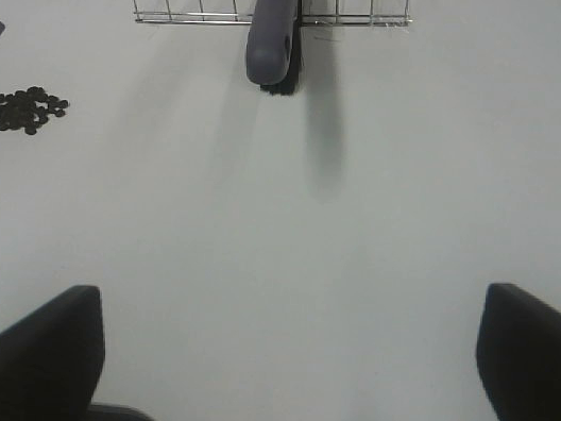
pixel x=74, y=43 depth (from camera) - 0.567 metres
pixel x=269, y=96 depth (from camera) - 0.503 metres
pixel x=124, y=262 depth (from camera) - 0.405 metres
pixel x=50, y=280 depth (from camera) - 0.400 metres
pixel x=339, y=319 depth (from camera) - 0.368 metres
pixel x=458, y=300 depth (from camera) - 0.371 metres
